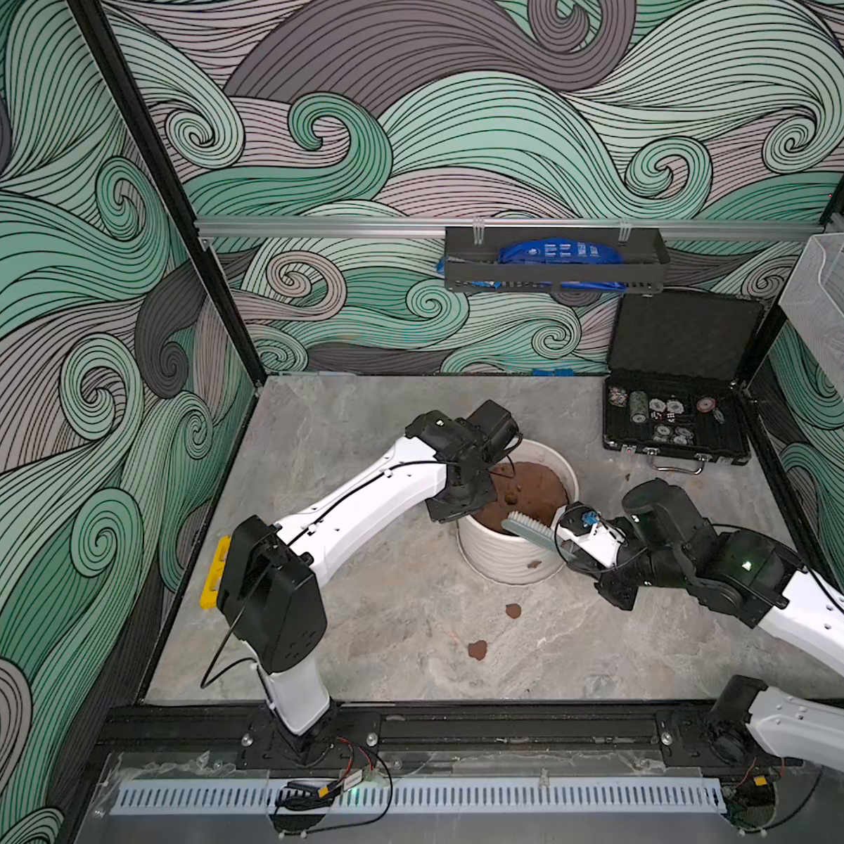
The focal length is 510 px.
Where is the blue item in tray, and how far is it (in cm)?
(574, 251), 94.0 cm
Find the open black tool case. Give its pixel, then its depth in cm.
(674, 398), 117.7 cm
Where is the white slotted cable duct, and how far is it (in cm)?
(129, 794), 70.6 cm
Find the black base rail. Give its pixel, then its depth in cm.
(594, 736), 75.9 cm
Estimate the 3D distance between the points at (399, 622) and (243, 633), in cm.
42.1
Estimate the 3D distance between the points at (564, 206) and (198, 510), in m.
0.927
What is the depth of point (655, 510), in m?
0.543
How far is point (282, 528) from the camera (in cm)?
47.0
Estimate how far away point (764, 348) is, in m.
1.178
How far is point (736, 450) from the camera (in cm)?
106.2
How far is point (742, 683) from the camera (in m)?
0.670
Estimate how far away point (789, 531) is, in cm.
98.2
